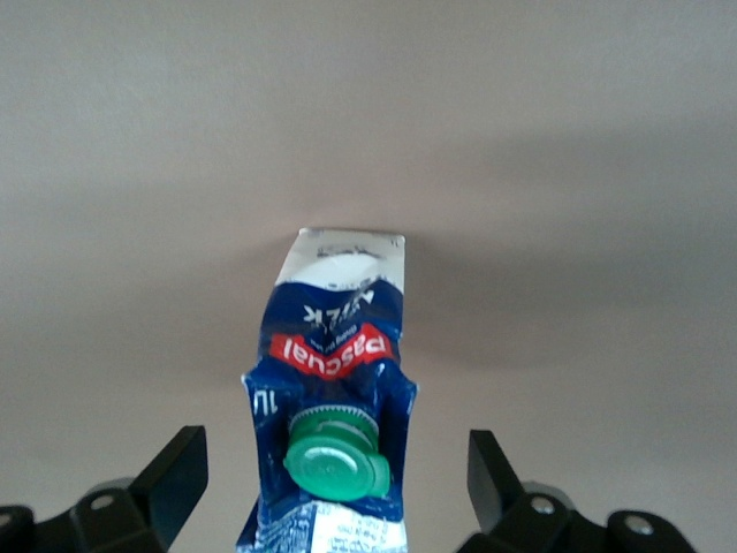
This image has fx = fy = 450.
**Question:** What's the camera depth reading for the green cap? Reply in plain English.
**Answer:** The distance from the camera to the green cap is 135 mm.

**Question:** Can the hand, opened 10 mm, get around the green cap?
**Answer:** No.

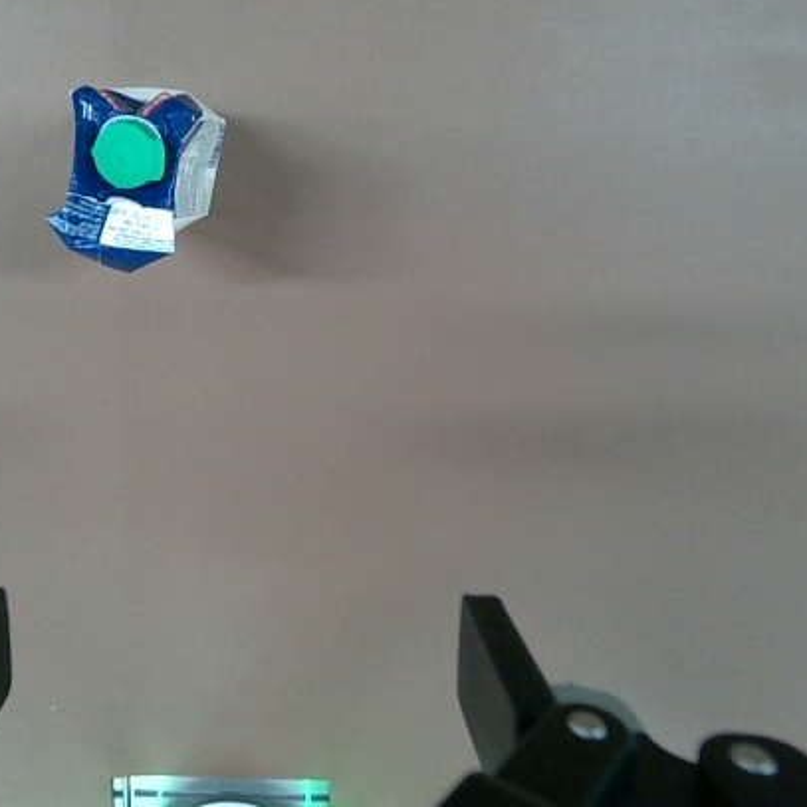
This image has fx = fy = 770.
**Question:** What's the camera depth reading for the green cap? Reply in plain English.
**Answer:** The distance from the camera to the green cap is 354 mm.

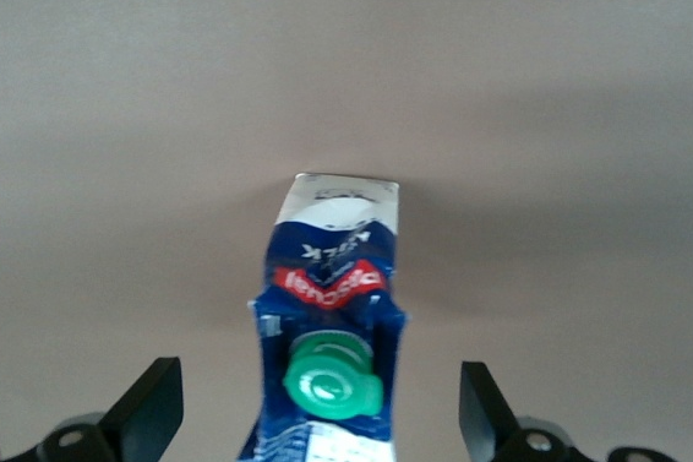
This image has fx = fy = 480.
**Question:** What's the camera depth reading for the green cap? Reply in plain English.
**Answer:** The distance from the camera to the green cap is 161 mm.

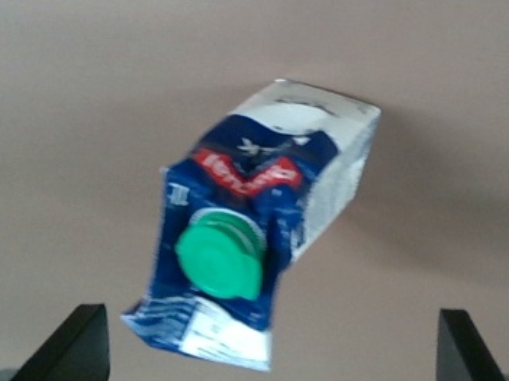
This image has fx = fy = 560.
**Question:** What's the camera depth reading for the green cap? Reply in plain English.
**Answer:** The distance from the camera to the green cap is 200 mm.

